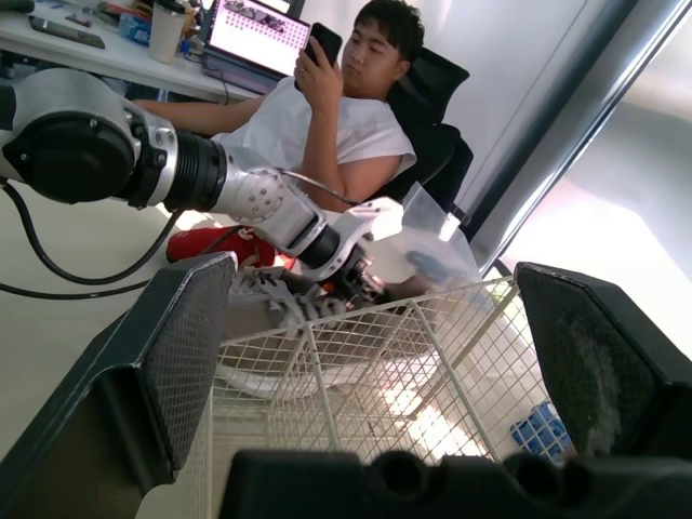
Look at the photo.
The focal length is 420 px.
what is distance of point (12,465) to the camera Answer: Roughly 5.0cm from the viewpoint.
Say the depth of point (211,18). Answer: Point (211,18) sits about 142.5cm away.
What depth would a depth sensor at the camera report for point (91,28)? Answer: It's 125.9cm away.
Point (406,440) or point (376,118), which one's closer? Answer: Closer: point (406,440)
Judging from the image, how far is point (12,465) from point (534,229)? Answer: Roughly 125.0cm in a straight line.
